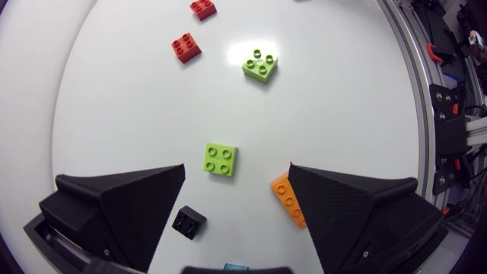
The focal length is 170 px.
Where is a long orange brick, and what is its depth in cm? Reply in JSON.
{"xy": [289, 199], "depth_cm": 15.9}
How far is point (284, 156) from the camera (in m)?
0.186
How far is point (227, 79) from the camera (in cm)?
21.2
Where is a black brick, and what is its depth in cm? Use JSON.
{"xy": [187, 223], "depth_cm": 17.5}
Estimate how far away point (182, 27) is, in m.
0.242
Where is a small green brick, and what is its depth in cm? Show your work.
Position in the image: (221, 159)
Opposite edges: (217, 174), (222, 144)
Size in pixels = sqrt((222 - 217)**2 + (174 - 144)**2) = 30 px
True size ~ 3.2 cm
Depth = focal length * true size / size in pixels = 170 * 3.2 / 30 = 18.1 cm
